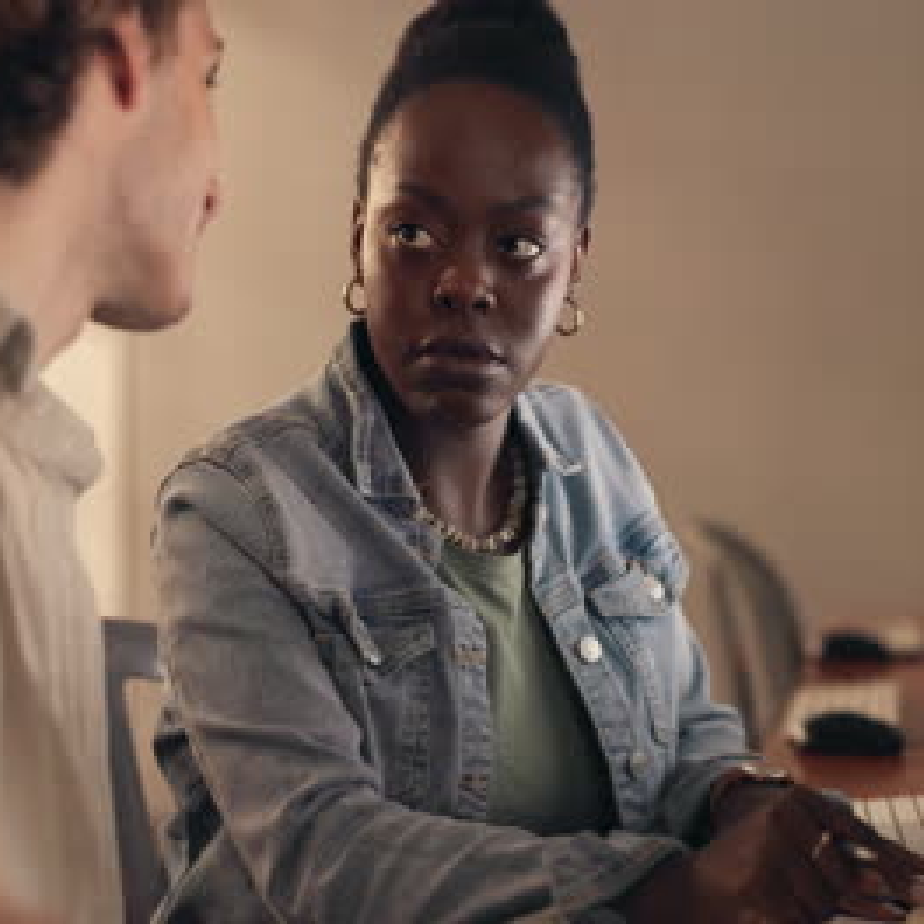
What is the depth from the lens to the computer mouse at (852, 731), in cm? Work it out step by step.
Edges: (803, 732), (904, 736)
Actual size across the line of sight ~ 10.7 cm
Size in the image = sqrt((904 - 803)**2 + (736 - 732)**2) = 101 px
Focal length ~ 1830 px
Depth = focal length * actual size / size in the image = 1830 * 10.7 / 101 = 193.9 cm
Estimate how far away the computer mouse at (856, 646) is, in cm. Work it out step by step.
Edges: (819, 654), (893, 655)
Actual size across the line of sight ~ 11.6 cm
Size in the image = sqrt((893 - 819)**2 + (655 - 654)**2) = 74 px
Depth = focal length * actual size / size in the image = 1830 * 11.6 / 74 = 286.9 cm
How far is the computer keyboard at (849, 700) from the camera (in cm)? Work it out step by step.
Edges: (784, 716), (901, 696)
Actual size across the line of sight ~ 14.8 cm
Size in the image = sqrt((901 - 784)**2 + (716 - 696)**2) = 119 px
Depth = focal length * actual size / size in the image = 1830 * 14.8 / 119 = 227.6 cm
